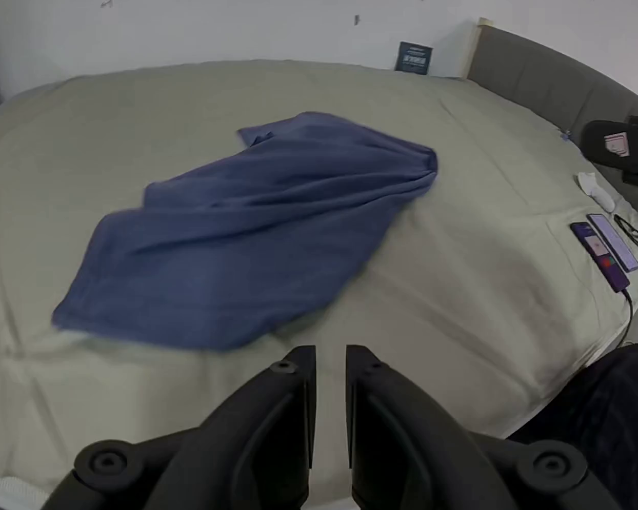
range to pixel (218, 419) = 6.7 centimeters.
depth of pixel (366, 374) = 9.1 centimeters.
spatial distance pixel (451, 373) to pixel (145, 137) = 62.3 centimeters.
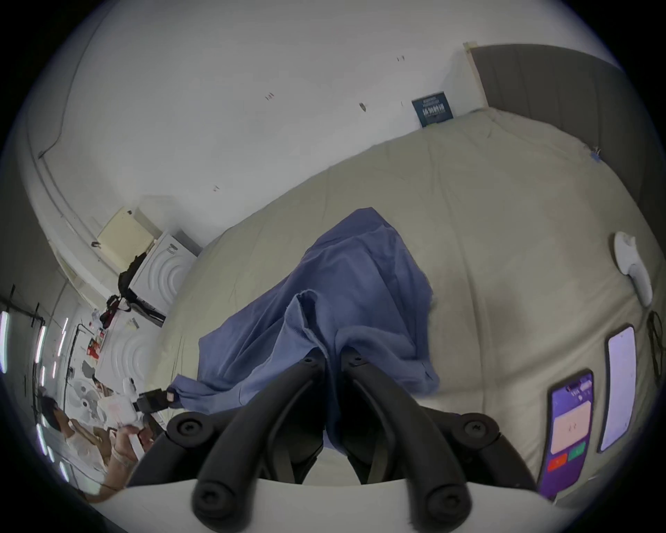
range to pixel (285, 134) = 81.3 centimeters.
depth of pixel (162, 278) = 107.9 centimeters.
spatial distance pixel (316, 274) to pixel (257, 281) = 23.9 centimeters.
